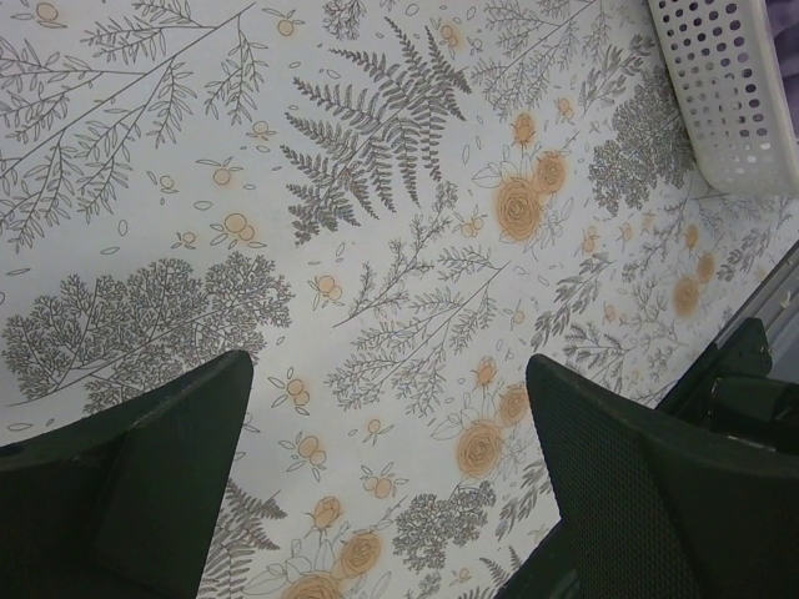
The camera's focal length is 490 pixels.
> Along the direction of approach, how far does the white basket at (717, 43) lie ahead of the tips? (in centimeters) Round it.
29 cm
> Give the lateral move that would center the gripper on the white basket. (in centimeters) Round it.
24 cm to the right
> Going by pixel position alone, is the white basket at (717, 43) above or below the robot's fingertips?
above
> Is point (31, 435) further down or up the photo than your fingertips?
down
